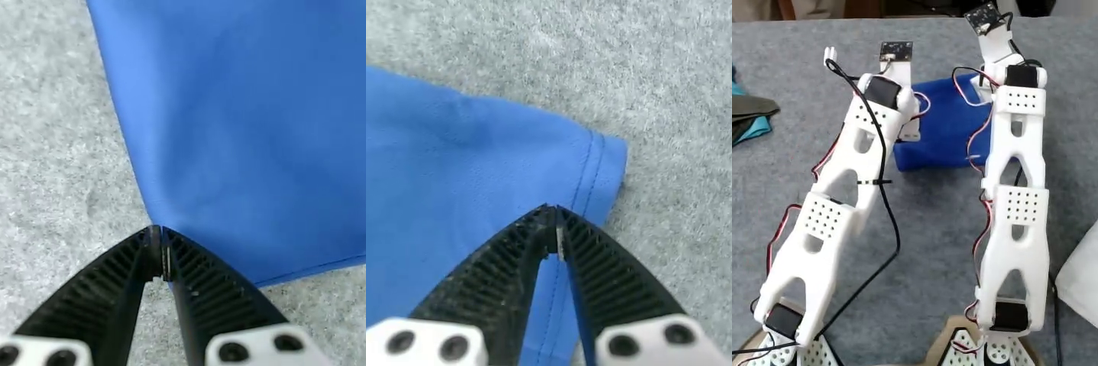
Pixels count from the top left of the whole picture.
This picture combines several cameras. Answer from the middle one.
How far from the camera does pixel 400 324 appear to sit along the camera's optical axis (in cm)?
7.9

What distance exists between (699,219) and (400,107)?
169mm

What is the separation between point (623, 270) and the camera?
97 mm

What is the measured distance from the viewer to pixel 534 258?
11.5cm

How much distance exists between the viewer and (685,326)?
7.7cm

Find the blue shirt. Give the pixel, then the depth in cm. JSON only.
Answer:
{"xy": [439, 168], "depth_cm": 16.7}

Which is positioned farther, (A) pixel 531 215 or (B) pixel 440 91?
(B) pixel 440 91

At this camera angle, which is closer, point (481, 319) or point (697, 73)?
point (481, 319)

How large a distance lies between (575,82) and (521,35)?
37 millimetres

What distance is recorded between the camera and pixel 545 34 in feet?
0.600

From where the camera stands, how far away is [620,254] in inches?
4.08

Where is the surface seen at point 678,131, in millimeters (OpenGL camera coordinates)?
(74, 30, -195)

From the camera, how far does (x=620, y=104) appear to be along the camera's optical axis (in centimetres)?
18.9

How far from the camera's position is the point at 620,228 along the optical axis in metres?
0.188

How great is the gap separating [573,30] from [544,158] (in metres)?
0.075

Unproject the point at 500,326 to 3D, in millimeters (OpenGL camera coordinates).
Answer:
(-12, -34, -84)

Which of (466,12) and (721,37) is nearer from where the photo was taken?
(466,12)

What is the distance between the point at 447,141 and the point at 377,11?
0.241ft
